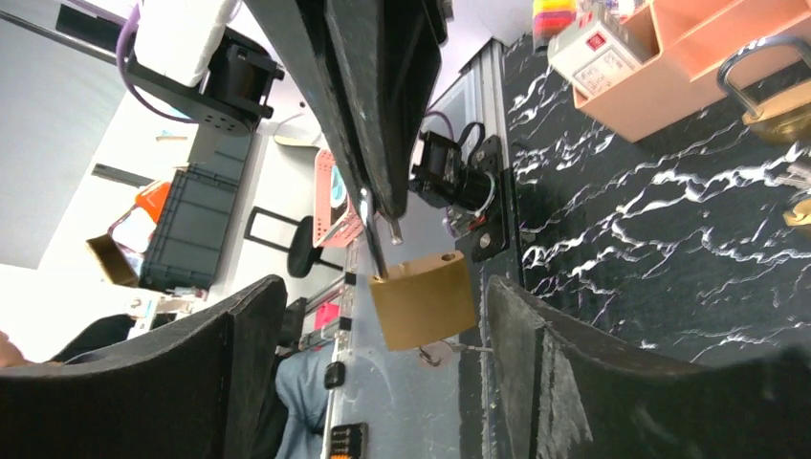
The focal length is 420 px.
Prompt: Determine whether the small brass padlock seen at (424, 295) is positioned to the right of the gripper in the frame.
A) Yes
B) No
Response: A

